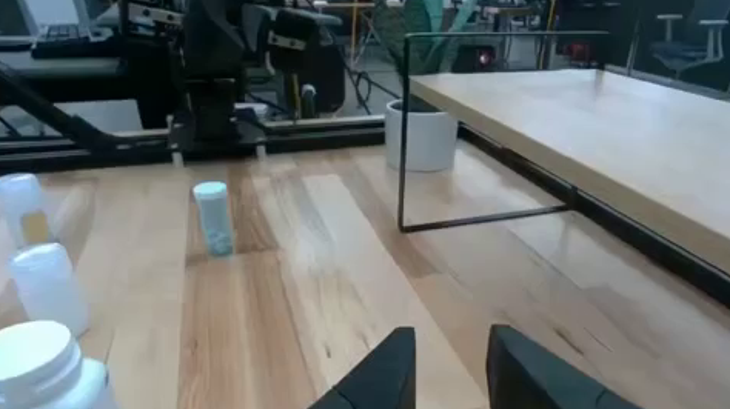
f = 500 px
If a sonar at the camera pinged, whose echo would come back last, the small medicine bottle at [37, 388] or the pale blue-capped bottle at [211, 189]?
the pale blue-capped bottle
Which side of the small medicine bottle at [37, 388] do I put my fingers on to slide it farther from the gripper, right or left, in the camera view?
right
Comparing closeness to the camera, which of these claims is a mistake: the small medicine bottle at [37, 388] is nearer or the pale blue-capped bottle at [211, 189] is nearer?
the pale blue-capped bottle is nearer
Counting pixel rows from the top of the image, which of the pale blue-capped bottle at [211, 189] or the small medicine bottle at [37, 388] has the higher row index?
the small medicine bottle
If the items were listed from top to bottom as they appear in the image, would the small medicine bottle at [37, 388] come after the pale blue-capped bottle at [211, 189]?
yes
